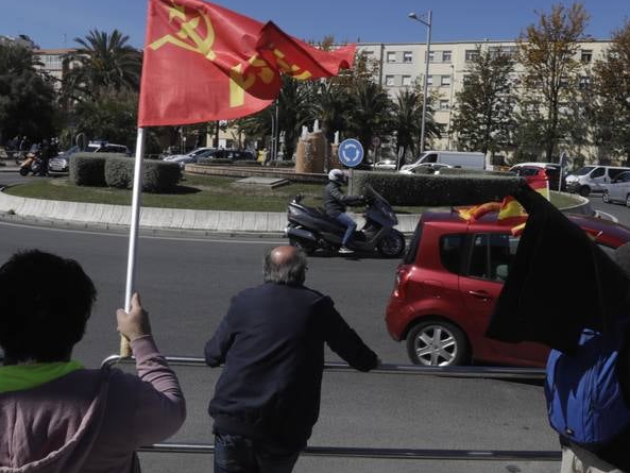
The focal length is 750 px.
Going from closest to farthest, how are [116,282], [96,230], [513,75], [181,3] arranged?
[181,3]
[116,282]
[96,230]
[513,75]

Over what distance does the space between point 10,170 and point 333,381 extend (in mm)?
41875

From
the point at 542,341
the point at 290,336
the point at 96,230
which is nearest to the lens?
the point at 542,341

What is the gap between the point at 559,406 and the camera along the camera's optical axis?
9.24 feet

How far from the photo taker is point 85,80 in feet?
220

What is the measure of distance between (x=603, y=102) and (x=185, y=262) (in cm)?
4865

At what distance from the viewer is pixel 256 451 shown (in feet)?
10.5

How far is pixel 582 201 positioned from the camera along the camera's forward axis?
2405 cm

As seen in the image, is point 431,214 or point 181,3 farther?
point 431,214

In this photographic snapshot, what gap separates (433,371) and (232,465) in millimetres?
1114

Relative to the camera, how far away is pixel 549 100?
2167 inches

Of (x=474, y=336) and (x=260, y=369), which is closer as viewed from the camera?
(x=260, y=369)

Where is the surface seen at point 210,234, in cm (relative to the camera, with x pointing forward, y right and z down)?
(1867, -240, -6)

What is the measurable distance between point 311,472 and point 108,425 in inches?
138

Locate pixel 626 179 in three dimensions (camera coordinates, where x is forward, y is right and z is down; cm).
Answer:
(3477, 1515, -281)

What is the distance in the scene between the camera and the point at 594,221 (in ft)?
24.4

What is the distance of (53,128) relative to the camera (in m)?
65.0

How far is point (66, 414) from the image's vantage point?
189 centimetres

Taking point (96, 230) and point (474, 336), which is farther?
point (96, 230)

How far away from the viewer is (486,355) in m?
6.87

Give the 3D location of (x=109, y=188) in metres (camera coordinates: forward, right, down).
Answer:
(24.88, -6.26, -1.51)

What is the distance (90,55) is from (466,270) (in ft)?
213

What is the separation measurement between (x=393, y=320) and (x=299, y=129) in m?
56.1
